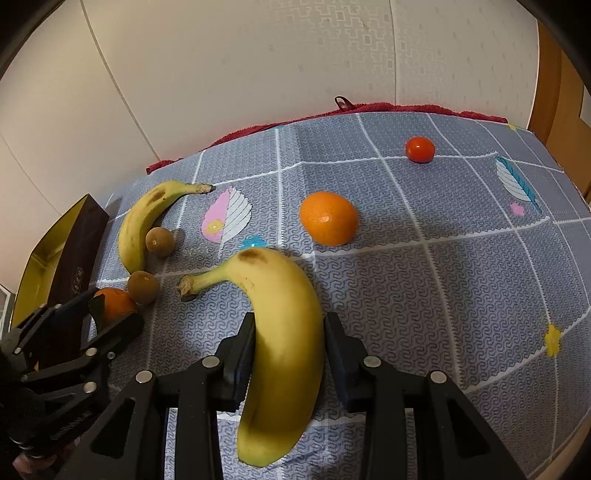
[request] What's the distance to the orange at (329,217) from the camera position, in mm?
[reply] The camera is 134 millimeters from the orange at (329,217).
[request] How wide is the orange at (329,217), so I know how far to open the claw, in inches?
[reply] roughly 1.5 inches
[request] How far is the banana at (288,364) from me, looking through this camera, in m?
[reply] That's 0.094 meters.
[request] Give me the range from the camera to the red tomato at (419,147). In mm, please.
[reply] 170 millimeters.
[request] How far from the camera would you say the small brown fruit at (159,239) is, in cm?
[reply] Around 17.0 centimeters.
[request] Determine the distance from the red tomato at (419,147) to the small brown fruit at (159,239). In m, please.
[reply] Best guess: 0.250 meters.
